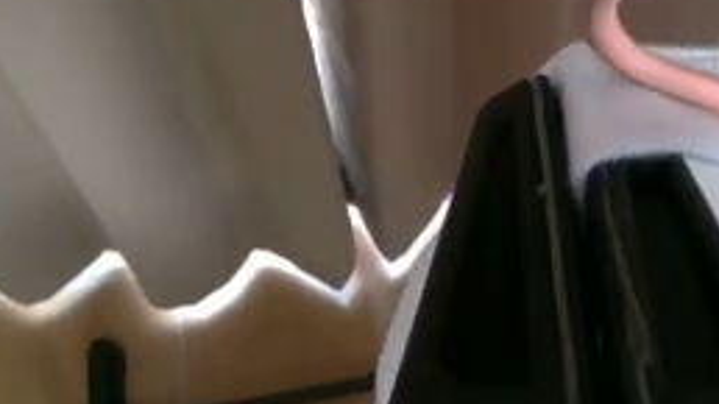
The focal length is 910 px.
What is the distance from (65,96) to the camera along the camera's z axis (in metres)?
0.812

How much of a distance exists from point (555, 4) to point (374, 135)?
0.239 metres

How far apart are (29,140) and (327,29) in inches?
11.94

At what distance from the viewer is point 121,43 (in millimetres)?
763

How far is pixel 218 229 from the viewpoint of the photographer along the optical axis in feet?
3.603

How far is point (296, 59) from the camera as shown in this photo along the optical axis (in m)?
0.814

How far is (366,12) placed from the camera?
2.493ft

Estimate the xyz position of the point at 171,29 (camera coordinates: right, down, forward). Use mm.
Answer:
(-150, -143, 759)

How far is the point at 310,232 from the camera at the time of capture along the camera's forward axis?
3.706ft

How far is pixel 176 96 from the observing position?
2.768ft

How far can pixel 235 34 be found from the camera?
2.537 ft

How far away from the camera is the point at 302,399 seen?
1.168 metres

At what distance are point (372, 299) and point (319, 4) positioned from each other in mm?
552

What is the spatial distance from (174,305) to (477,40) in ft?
1.956

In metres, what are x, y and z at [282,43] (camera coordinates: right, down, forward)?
(-0.064, -0.140, 0.792)

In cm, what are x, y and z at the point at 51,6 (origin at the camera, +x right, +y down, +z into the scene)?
(-22.8, -14.9, 71.1)
